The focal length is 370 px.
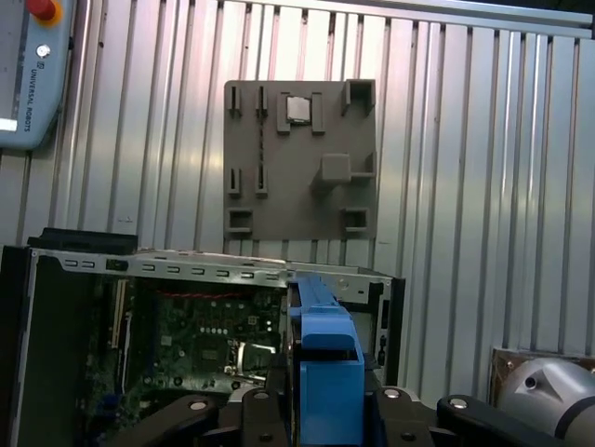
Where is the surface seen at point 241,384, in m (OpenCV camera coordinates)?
(-0.071, 0.202, 0.479)

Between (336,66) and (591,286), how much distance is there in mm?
478

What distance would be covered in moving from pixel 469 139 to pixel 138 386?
0.561 meters

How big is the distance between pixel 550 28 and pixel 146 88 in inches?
23.14

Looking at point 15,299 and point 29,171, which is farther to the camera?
point 29,171

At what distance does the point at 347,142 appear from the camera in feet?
1.659

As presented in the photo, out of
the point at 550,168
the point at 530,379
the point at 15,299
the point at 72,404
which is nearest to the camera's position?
the point at 15,299

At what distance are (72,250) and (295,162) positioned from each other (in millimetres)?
287

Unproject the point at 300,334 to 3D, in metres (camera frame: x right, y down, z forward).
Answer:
(0.002, 0.038, 0.134)

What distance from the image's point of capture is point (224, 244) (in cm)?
50.3

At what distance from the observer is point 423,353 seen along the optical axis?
19.86 inches

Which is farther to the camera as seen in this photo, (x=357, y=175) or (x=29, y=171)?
(x=29, y=171)

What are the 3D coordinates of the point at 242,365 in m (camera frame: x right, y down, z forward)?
(-0.070, 0.177, 0.477)

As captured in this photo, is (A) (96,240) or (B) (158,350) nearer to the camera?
(A) (96,240)

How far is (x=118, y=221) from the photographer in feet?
1.635

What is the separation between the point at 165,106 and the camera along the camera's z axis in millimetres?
509

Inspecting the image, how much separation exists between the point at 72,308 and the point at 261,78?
37.9 centimetres

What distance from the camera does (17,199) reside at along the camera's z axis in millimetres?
494

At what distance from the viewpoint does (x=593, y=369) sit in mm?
503

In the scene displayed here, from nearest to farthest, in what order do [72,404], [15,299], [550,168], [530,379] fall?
1. [15,299]
2. [72,404]
3. [530,379]
4. [550,168]

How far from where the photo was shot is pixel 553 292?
0.514m

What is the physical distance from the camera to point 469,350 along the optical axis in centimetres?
50.6

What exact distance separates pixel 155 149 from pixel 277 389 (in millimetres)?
454
